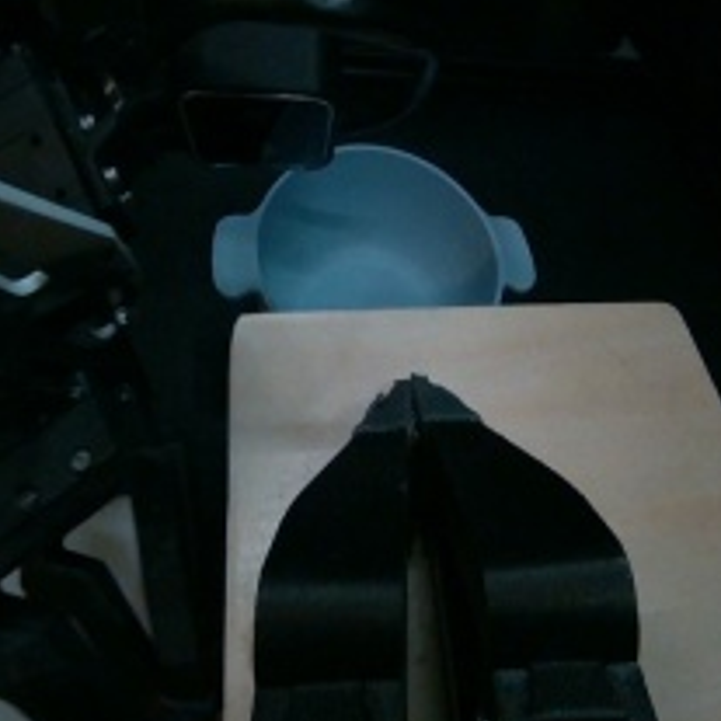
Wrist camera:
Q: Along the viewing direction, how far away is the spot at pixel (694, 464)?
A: 151 millimeters
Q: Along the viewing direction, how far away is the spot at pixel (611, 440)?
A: 153 millimeters
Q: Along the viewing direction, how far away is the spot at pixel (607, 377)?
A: 163 millimeters
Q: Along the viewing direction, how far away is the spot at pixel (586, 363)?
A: 165 millimeters
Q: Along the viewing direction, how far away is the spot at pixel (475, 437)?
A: 107 millimeters
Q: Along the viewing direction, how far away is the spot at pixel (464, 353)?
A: 163 millimeters
